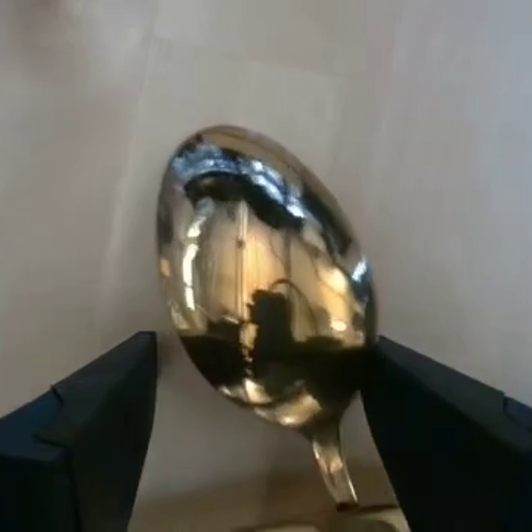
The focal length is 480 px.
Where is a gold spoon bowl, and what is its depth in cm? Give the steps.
Pixel: (262, 314)
Edge pixels: (191, 136), (339, 432)
Size in the image = sqrt((339 - 191)^2 + (432 - 136)^2) = 331 px
Real size ≈ 7.1 cm
Depth = focal length * real size / size in the image = 480 * 7.1 / 331 = 10.3 cm
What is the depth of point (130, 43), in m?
0.110
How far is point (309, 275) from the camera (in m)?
0.093
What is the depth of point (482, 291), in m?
0.113
